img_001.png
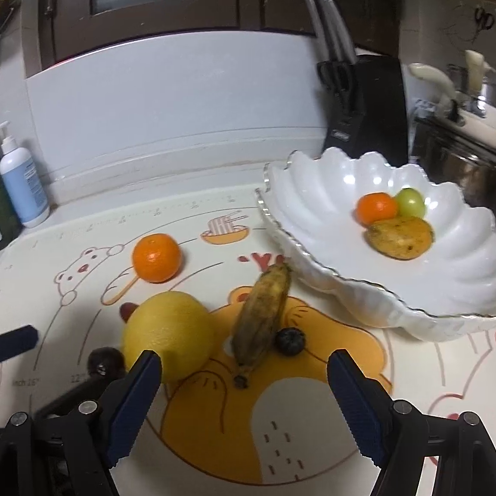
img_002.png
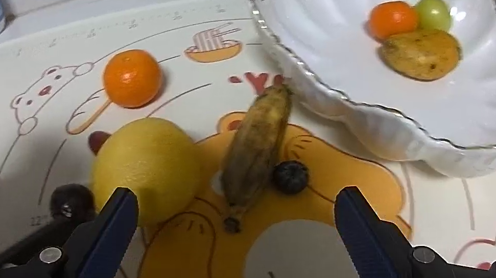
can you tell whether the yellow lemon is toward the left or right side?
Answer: left
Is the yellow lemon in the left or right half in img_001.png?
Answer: left
